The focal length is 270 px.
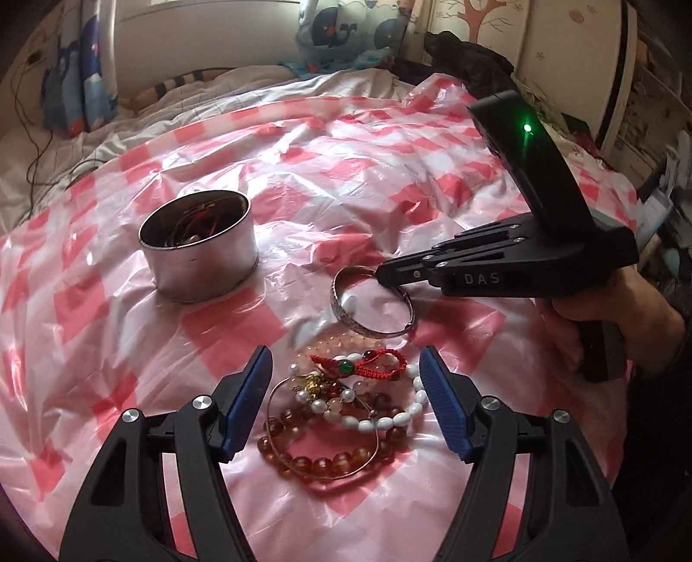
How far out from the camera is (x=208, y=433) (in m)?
0.06

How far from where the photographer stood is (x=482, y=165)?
15.32 inches

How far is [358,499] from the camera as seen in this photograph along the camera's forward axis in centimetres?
10.3

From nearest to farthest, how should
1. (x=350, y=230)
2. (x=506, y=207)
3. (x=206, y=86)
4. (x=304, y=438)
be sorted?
1. (x=304, y=438)
2. (x=350, y=230)
3. (x=506, y=207)
4. (x=206, y=86)

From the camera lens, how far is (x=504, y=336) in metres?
0.16

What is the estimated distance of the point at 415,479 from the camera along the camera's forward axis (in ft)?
0.36

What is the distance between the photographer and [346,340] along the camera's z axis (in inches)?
6.71

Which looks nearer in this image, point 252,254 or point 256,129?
point 252,254

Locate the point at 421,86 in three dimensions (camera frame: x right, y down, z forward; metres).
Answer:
(0.244, -0.616, 0.649)

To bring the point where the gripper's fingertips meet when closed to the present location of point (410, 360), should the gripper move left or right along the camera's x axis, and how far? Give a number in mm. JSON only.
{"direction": "right", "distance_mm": 44}

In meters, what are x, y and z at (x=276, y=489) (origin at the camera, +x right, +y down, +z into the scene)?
(-0.036, 0.110, 0.106)

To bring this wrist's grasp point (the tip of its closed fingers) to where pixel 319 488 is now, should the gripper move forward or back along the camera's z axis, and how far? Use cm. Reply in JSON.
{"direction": "back", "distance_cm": 2.2}

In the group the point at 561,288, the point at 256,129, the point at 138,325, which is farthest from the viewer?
the point at 256,129

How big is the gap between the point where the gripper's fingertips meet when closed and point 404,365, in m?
0.05

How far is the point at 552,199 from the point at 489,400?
97mm

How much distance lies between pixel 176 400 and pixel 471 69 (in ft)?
3.63

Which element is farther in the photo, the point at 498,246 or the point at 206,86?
the point at 206,86

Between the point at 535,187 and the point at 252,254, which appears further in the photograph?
the point at 252,254

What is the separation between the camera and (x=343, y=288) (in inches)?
7.73

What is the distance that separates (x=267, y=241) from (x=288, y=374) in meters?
0.13

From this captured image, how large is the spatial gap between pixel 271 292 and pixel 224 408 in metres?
0.11

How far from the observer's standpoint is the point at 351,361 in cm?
15.6

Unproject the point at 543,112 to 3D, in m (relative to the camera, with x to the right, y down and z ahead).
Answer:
(0.842, -0.718, 0.713)

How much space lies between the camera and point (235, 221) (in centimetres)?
21.7

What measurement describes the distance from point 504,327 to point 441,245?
0.08m

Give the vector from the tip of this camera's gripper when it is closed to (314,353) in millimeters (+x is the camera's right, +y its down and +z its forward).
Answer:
(-18, 10, 30)

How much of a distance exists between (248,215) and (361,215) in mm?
110
